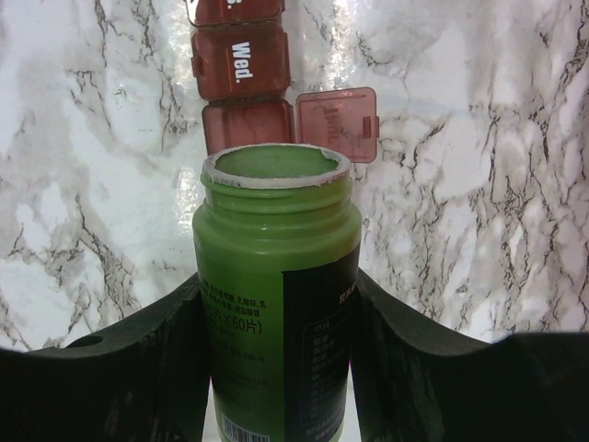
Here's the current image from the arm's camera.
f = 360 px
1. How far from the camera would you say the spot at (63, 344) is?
21.3 centimeters
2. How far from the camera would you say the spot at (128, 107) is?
17.6 centimeters
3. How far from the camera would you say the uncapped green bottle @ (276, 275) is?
8.7 centimeters
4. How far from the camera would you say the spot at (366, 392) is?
10.4 centimeters
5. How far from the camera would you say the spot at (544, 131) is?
18.1 centimeters
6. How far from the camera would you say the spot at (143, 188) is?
18.7 centimeters
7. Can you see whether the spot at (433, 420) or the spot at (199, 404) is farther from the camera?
the spot at (199, 404)
